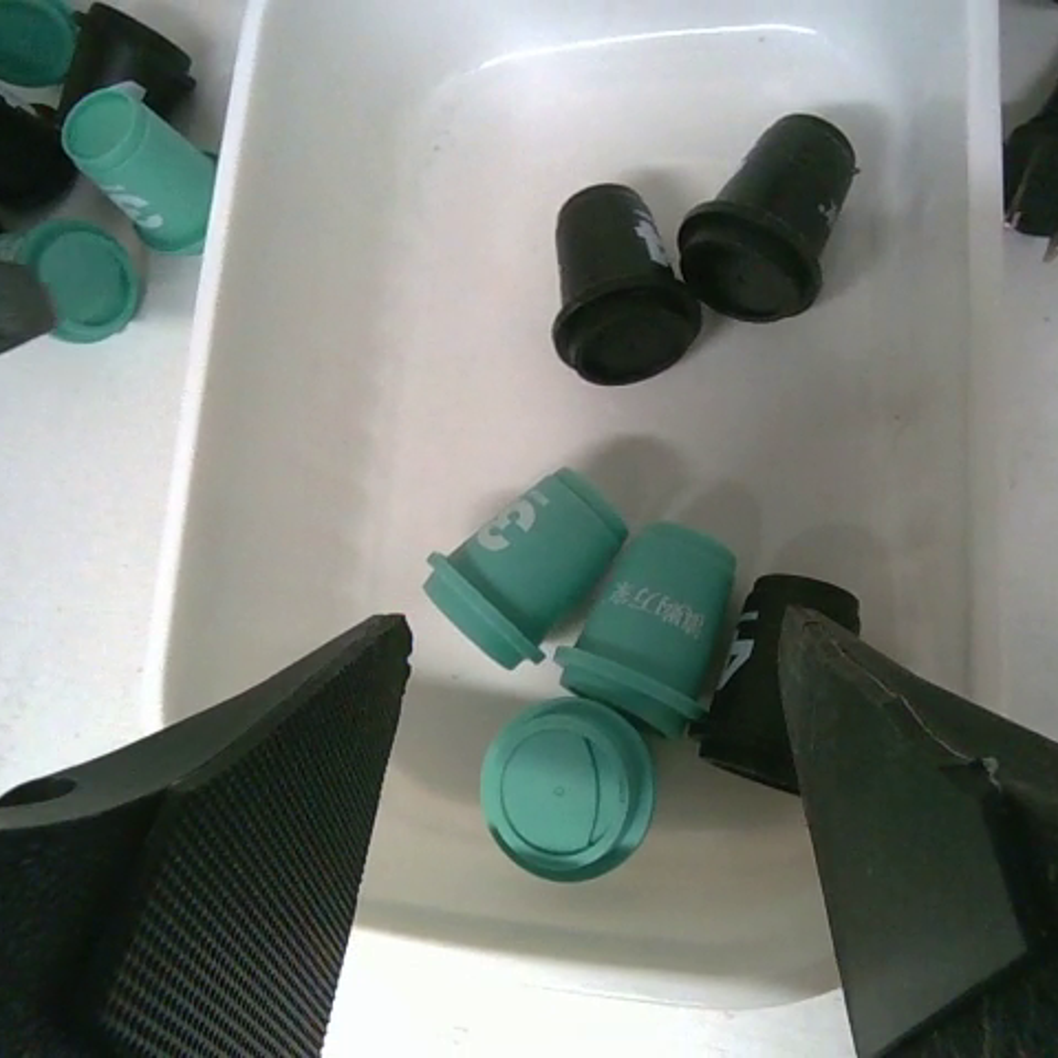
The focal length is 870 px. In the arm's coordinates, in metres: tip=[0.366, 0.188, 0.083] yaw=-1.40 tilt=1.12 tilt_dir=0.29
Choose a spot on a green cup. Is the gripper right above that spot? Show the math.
Green cup: pixel (642, 655)
Spot straight below the gripper: (609, 657)
Offset right in the picture ≈ 0.007 m
Offset up in the picture ≈ 0.001 m
Picture right, in the arm's axes = (cos(yaw), sin(yaw)) = (cos(-1.40), sin(-1.40)) = (0.170, -0.985)
Picture up, in the arm's axes = (-sin(yaw), cos(yaw)) = (0.985, 0.170)
Move = offset right × picture right + offset up × picture up = 0.007 × (0.170, -0.985) + 0.001 × (0.985, 0.170) = (0.002, -0.007) m
Target = tip + move = (0.366, 0.188) + (0.002, -0.007) = (0.368, 0.181) m
Distance to move = √(0.002² + (-0.007)²) = 0.007 m
Lined up (within 0.02 m)? 0.007 < 0.02, so yes
